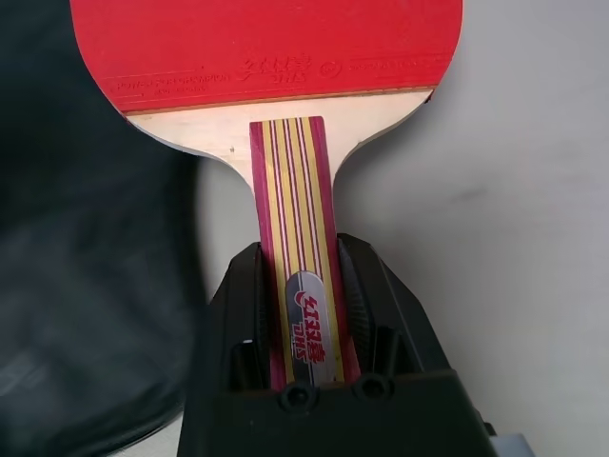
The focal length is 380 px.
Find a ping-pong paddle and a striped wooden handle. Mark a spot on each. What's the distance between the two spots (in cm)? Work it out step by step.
Ping-pong paddle: at (271, 88), depth: about 13.4 cm
Striped wooden handle: at (311, 351), depth: about 11.6 cm
Gap in the image plane: about 8.9 cm
Depth gap = 13.4 - 11.6 = 1.8 cm
Distance = sqrt(gap in the image plane^2 + depth gap^2) = sqrt(8.9^2 + 1.8^2) = 9.1 cm
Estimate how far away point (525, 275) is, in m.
0.172
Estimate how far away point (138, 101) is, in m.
0.130
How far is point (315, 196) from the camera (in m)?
0.127
